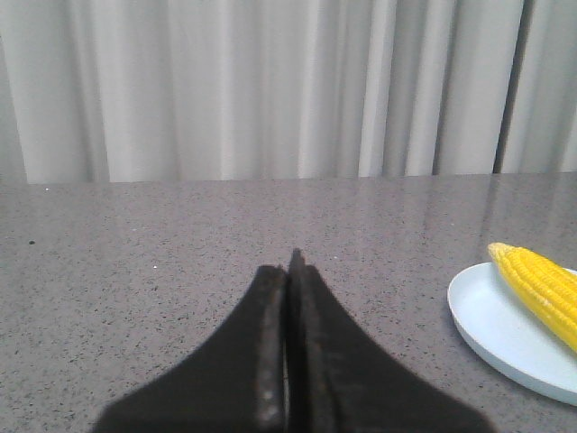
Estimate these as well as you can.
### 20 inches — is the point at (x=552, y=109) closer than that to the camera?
No.

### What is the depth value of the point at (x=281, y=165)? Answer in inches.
Depth: 30.4 inches.

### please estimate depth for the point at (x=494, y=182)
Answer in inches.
It's roughly 29.8 inches from the lens.

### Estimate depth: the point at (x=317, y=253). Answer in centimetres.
51.1 centimetres.

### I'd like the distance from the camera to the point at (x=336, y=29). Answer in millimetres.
Somewhere near 698 millimetres.

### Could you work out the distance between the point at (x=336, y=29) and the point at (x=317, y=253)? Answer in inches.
It's about 15.0 inches.

